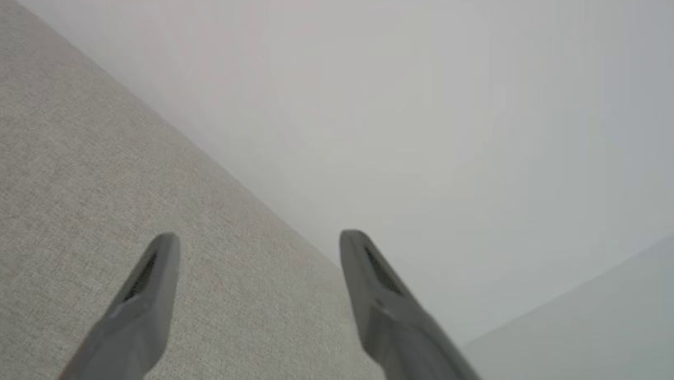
How much distance separates the camera from point (29, 324)? I need it in centimetres.
Answer: 17.5
When you look at this picture and think about how far things are from the camera, which would you say is nearer, point (574, 224) or point (117, 34)?
Answer: point (117, 34)
Is distance camera to point (595, 148) smaller than 30 cm?
Answer: no
What's the difference between how far point (50, 85) is and how far point (89, 261) is from the camera? I need it in centimetres.
Answer: 7.4
Please report the distance between the lens and point (497, 11). I need it in centimetres.
Answer: 54.3
What's the length of the vector from point (595, 148) to point (117, 34)? I need it in centimetres.
Answer: 71.6
